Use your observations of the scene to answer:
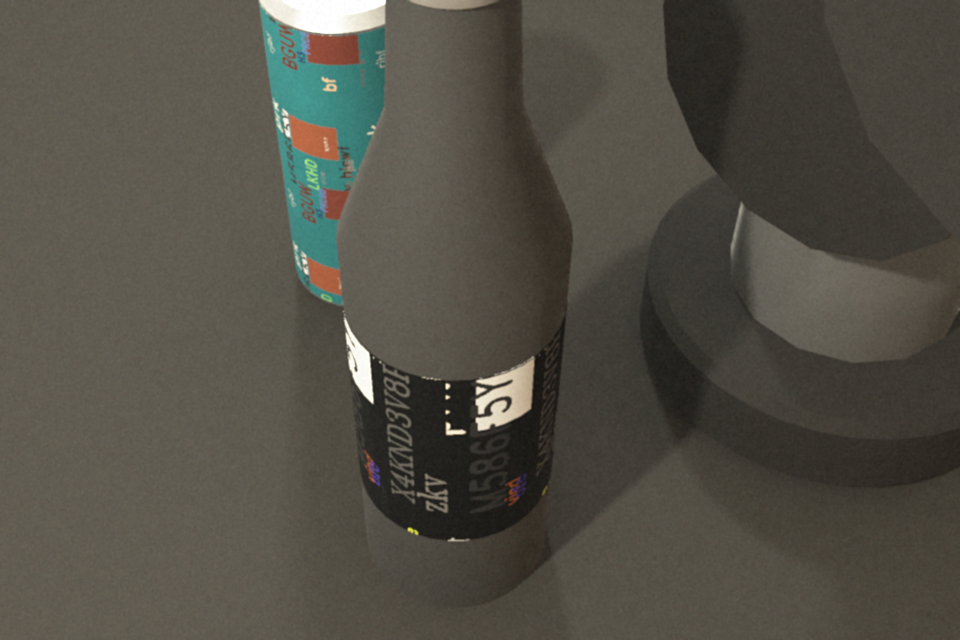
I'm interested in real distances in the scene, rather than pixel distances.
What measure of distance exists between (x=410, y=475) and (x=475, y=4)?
0.15 metres

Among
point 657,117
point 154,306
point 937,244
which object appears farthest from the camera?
point 657,117

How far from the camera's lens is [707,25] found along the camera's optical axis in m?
0.36

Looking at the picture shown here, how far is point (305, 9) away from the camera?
38.7 centimetres

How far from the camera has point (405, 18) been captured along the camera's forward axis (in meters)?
0.26

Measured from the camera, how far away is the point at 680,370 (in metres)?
0.44

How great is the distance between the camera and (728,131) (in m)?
0.37

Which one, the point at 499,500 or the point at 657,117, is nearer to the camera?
the point at 499,500

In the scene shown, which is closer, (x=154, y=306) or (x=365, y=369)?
(x=365, y=369)

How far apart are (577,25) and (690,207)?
0.575ft

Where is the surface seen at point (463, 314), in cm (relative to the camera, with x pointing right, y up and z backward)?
(-0.4, 0.1, -29.5)

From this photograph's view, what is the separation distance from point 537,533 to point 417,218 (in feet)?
0.48

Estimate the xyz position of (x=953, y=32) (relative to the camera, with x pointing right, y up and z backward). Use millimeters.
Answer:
(79, 48, -207)

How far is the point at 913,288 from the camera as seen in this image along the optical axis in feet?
1.30

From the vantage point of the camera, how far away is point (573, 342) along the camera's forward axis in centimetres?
47.4

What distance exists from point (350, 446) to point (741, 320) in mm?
145

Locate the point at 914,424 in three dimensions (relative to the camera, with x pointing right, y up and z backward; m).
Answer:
(0.142, -0.034, -0.407)

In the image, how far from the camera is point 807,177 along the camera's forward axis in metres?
0.36

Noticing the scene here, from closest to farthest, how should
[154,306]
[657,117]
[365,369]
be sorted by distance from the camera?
[365,369] → [154,306] → [657,117]

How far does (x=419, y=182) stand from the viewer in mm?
280

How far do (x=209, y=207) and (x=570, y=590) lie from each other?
230 mm

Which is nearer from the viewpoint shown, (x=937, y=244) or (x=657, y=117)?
(x=937, y=244)

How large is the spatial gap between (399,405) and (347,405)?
0.13 m
